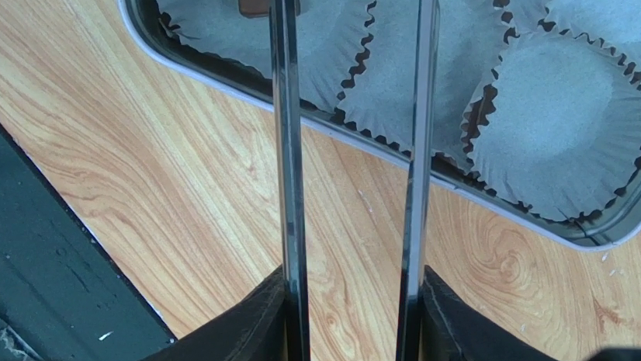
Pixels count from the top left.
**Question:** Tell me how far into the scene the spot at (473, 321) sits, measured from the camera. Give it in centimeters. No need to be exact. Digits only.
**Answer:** 9

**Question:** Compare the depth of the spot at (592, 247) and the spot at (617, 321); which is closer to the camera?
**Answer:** spot at (592, 247)

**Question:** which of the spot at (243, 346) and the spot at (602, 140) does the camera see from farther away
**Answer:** spot at (602, 140)

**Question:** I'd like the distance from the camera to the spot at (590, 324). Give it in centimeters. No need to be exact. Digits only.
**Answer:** 25

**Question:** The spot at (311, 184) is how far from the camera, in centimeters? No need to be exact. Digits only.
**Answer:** 22

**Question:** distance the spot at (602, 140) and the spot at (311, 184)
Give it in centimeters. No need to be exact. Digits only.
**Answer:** 12

